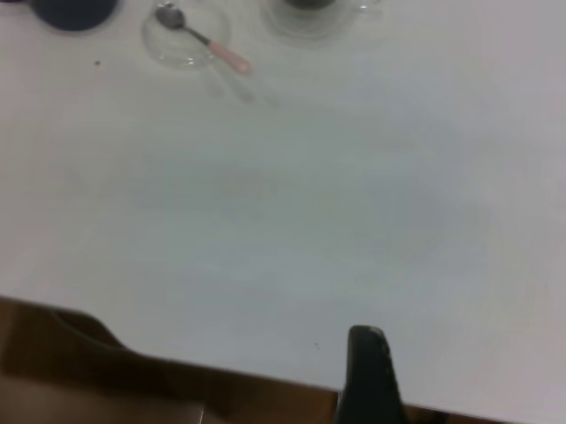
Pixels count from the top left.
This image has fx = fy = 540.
Is the camera closer to point [555, 352] than to point [21, 21]? Answer yes or no.
Yes.
Estimate the distance from the camera to point [238, 210].
48.3 centimeters.
Give me the depth of point [176, 326].
44.5 centimeters.
Which of point [215, 364] and point [530, 94] is at the greater distance from the camera?
Point [530, 94].
What's the z-distance of point [368, 267] from the camera?
46.7 centimeters.
